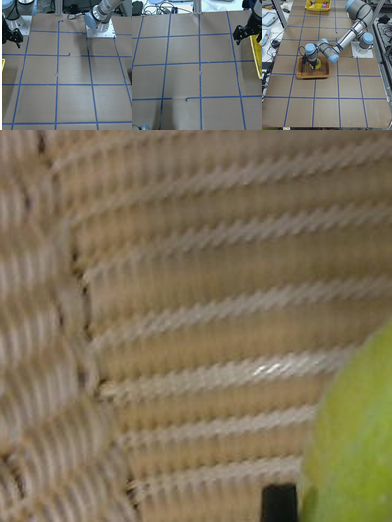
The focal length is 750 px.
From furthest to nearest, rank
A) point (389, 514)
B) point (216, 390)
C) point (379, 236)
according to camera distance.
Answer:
point (216, 390) → point (379, 236) → point (389, 514)

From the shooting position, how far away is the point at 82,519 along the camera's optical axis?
232 millimetres

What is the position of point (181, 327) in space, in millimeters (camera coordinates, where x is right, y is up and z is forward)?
(-4, -1, 244)

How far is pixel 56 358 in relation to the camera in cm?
23.3

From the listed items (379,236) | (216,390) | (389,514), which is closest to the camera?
(389,514)

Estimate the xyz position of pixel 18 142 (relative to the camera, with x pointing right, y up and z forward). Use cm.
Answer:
(-5.1, 5.4, 22.8)

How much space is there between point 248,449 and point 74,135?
0.114 meters

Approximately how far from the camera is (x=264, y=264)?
0.235 m

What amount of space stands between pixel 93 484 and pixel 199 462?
0.036 meters

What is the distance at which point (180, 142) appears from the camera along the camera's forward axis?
9.08 inches

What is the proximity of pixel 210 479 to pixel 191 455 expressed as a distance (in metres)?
0.011

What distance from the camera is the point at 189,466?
255 mm

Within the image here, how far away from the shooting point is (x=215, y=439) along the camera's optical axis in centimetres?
25.1

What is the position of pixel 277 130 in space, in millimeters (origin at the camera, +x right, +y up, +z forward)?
(25, 59, 225)

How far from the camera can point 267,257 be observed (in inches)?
9.22

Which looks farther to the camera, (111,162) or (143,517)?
(143,517)

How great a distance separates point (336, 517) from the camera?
0.117m

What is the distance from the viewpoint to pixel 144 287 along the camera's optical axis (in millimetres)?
243

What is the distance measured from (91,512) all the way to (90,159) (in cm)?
10.9

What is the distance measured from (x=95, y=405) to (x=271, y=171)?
0.306 feet

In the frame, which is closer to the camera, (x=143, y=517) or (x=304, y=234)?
(x=304, y=234)

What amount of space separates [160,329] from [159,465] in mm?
47

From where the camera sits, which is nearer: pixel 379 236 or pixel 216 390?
pixel 379 236
